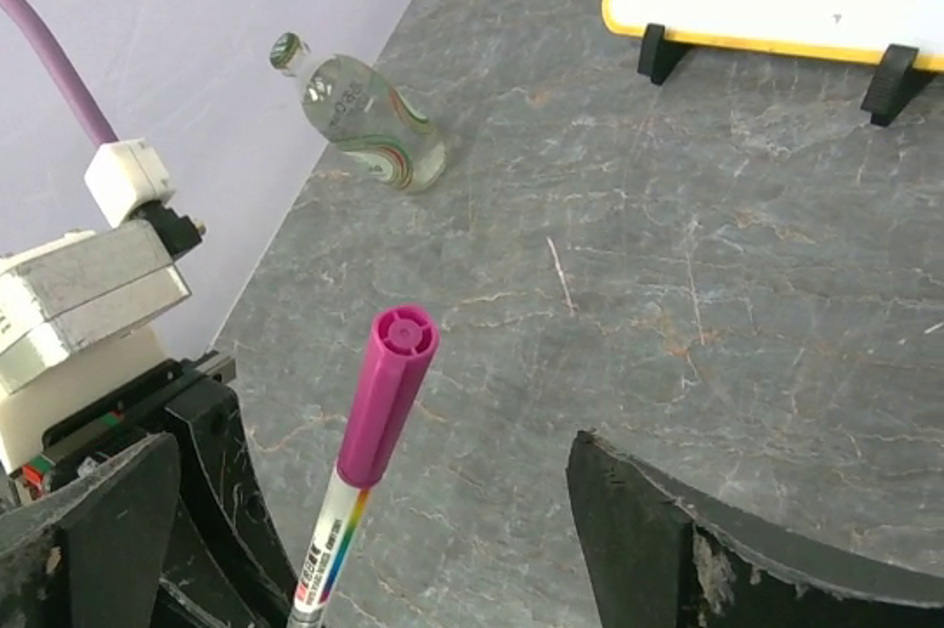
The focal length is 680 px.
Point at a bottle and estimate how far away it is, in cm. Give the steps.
Pixel: (353, 105)
Edges: (278, 39), (435, 180)
Apparent span = √((435 − 278)² + (180 − 39)²) = 211 px
Real span ≈ 16.9 cm
Distance = focal length × real span / apparent span = 680 × 16.9 / 211 = 54.5 cm
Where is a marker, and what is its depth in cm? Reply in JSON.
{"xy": [403, 342], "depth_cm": 12.5}
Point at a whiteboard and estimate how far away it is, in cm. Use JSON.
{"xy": [807, 2], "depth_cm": 36.5}
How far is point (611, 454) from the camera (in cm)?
12.7
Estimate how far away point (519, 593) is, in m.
0.406
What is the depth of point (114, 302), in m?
0.161
